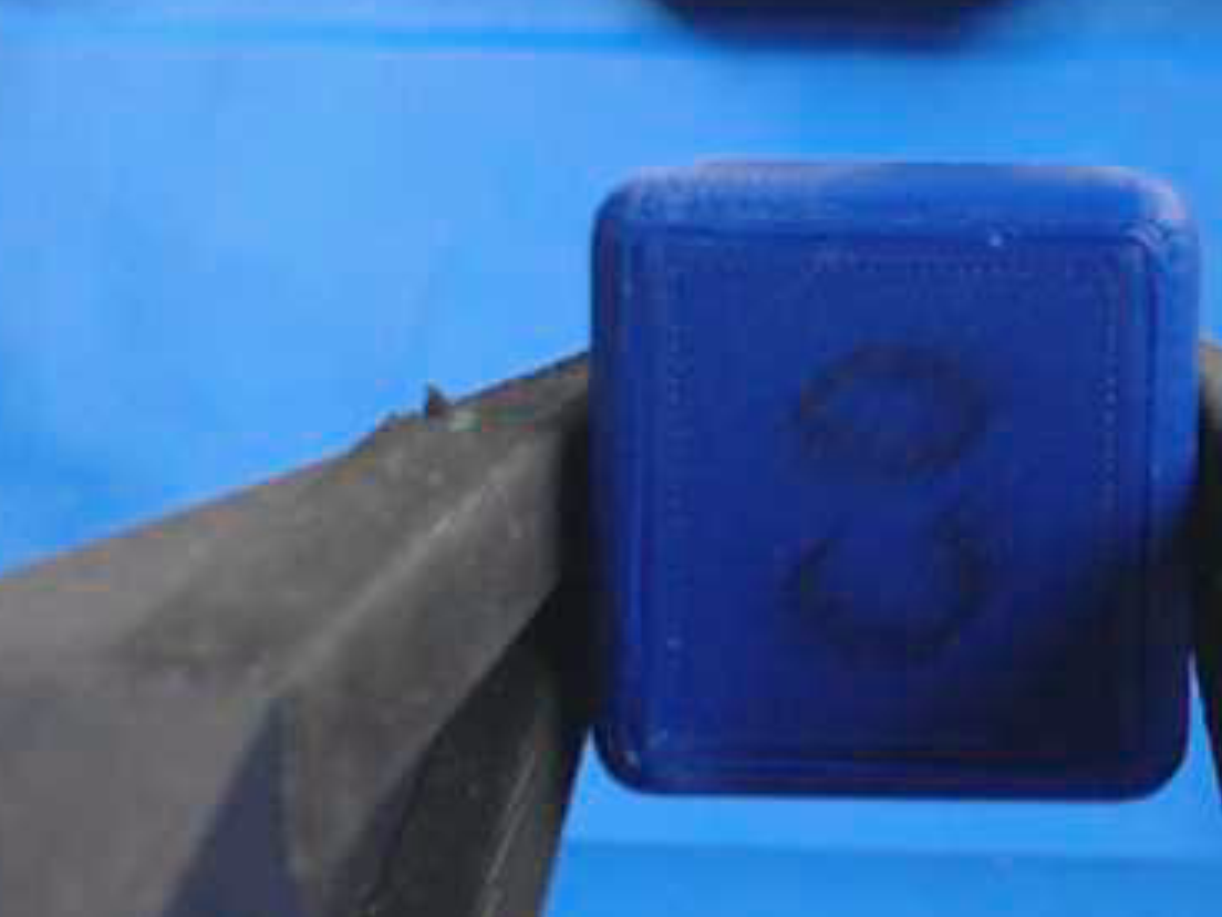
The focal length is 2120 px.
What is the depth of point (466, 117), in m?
0.599
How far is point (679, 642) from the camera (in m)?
0.137
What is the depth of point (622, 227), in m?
0.135
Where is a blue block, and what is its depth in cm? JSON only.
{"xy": [894, 393], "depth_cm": 13.5}
